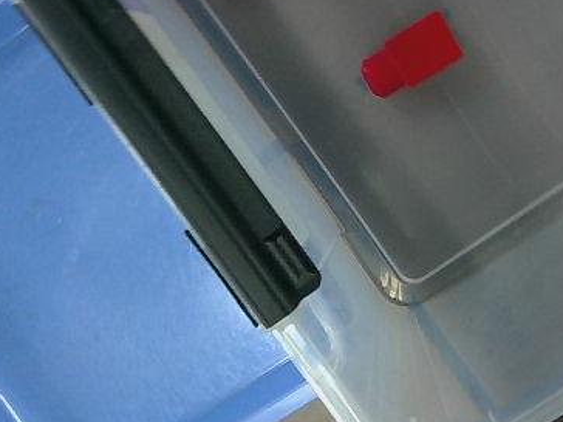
nearest pick (the point at column 339, row 328, the point at column 506, row 112):
point at column 339, row 328
